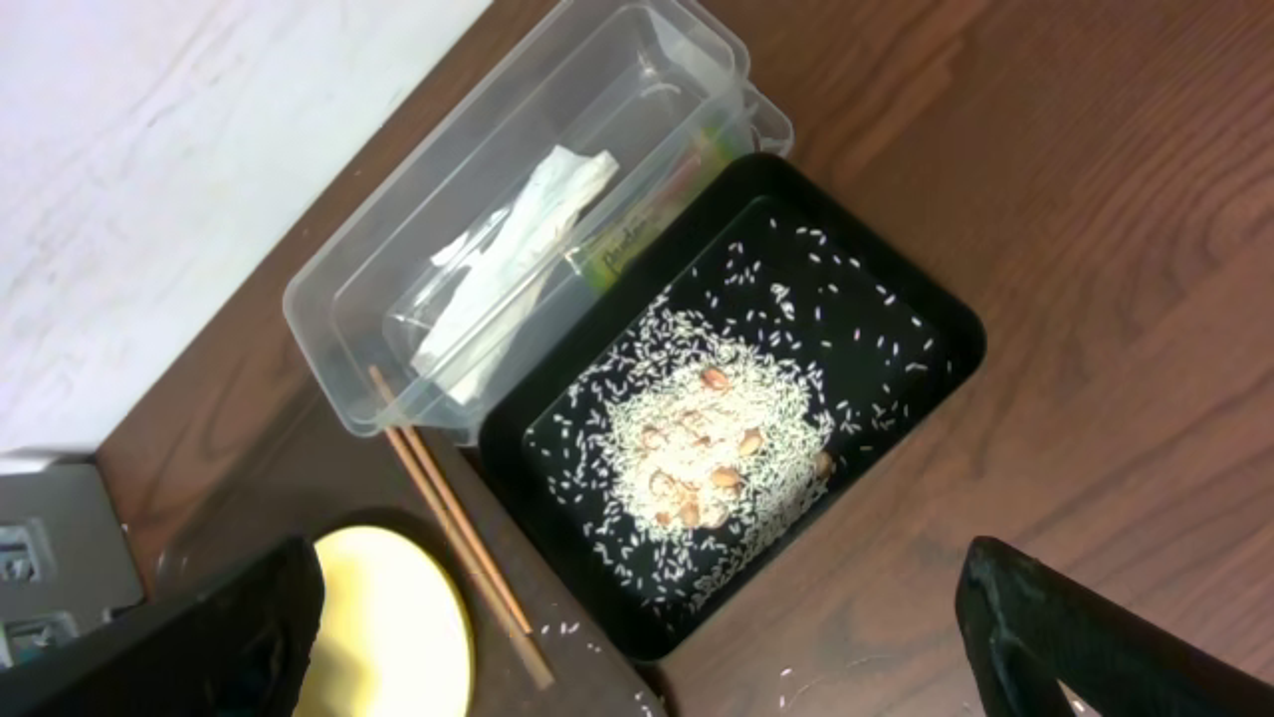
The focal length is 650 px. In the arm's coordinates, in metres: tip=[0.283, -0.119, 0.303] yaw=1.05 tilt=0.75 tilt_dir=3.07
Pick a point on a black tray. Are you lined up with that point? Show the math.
Black tray: at (890, 309)
Going straight down, the gripper lands at: (828, 531)
Error right in the image ~ 0.043 m
Error up in the image ~ 0.130 m
Image right, in the arm's axes = (cos(yaw), sin(yaw)) = (cos(1.05), sin(1.05)) = (0.498, 0.867)
Image up, in the arm's axes = (-sin(yaw), cos(yaw)) = (-0.867, 0.498)
Move = error right * image right + error up * image up = 0.043 * (0.498, 0.867) + 0.130 * (-0.867, 0.498) = (-0.091, 0.102) m
New position = tip + move = (0.283, -0.119) + (-0.091, 0.102) = (0.192, -0.017) m
Length of the move = sqrt((-0.091)**2 + 0.102**2) = 0.137 m
Lined up (within 0.02 m)? 0.137 >= 0.02, so no
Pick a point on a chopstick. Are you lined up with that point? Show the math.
Chopstick: at (413, 457)
Going straight down, the gripper lands at: (828, 531)
Error right in the image ~ -0.297 m
Error up in the image ~ 0.048 m
Image right, in the arm's axes = (cos(yaw), sin(yaw)) = (cos(1.05), sin(1.05)) = (0.498, 0.867)
Image up, in the arm's axes = (-sin(yaw), cos(yaw)) = (-0.867, 0.498)
Move = error right * image right + error up * image up = -0.297 * (0.498, 0.867) + 0.048 * (-0.867, 0.498) = (-0.190, -0.234) m
New position = tip + move = (0.283, -0.119) + (-0.190, -0.234) = (0.093, -0.353) m
Length of the move = sqrt((-0.190)**2 + (-0.234)**2) = 0.301 m
Lined up (within 0.02 m)? 0.301 >= 0.02, so no
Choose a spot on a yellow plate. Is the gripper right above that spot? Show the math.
Yellow plate: at (391, 656)
Going straight down, the gripper lands at: (828, 531)
Error right in the image ~ -0.307 m
Error up in the image ~ -0.094 m
Image right, in the arm's axes = (cos(yaw), sin(yaw)) = (cos(1.05), sin(1.05)) = (0.498, 0.867)
Image up, in the arm's axes = (-sin(yaw), cos(yaw)) = (-0.867, 0.498)
Move = error right * image right + error up * image up = -0.307 * (0.498, 0.867) + (-0.094) * (-0.867, 0.498) = (-0.071, -0.313) m
New position = tip + move = (0.283, -0.119) + (-0.071, -0.313) = (0.212, -0.432) m
Length of the move = sqrt((-0.071)**2 + (-0.313)**2) = 0.321 m
Lined up (within 0.02 m)? 0.321 >= 0.02, so no
